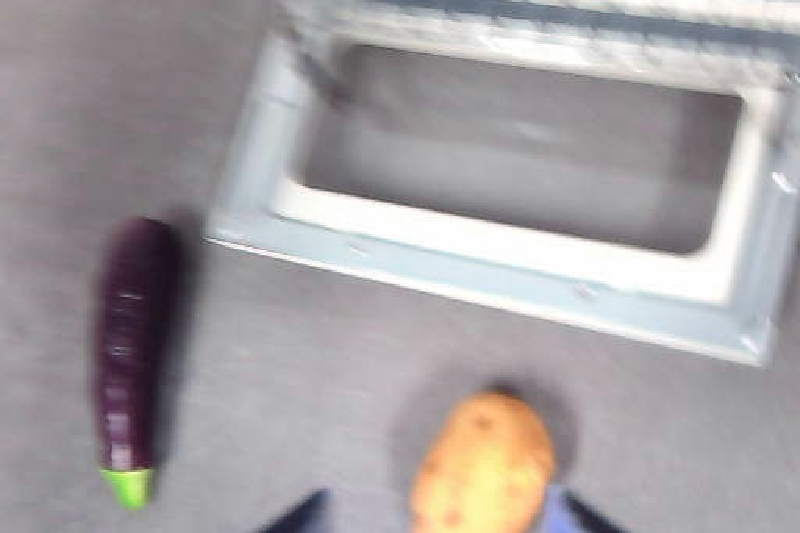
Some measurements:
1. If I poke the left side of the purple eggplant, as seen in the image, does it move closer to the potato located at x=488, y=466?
Yes
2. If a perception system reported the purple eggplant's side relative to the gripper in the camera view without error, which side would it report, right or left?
Left
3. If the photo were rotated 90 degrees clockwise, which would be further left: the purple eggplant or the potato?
The potato
